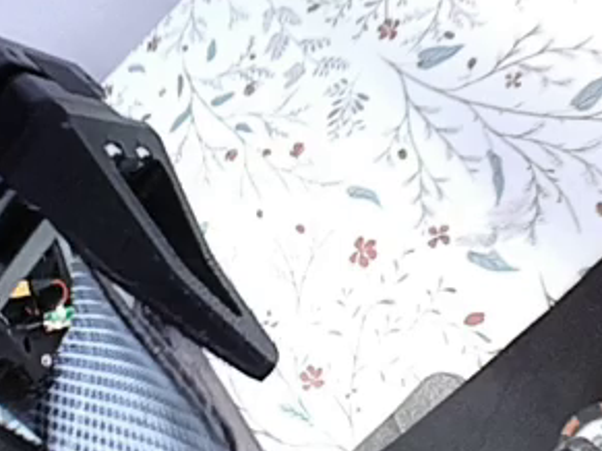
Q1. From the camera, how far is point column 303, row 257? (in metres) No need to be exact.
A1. I'd say 0.43 m.

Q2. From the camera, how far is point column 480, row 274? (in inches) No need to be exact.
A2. That's 14 in.

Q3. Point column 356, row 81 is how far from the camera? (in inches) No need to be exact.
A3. It's 18 in away.

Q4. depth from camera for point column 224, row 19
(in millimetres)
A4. Roughly 578 mm from the viewpoint.

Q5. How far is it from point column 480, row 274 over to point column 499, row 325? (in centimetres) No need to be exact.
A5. About 3 cm.

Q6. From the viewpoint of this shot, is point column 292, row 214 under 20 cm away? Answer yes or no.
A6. no

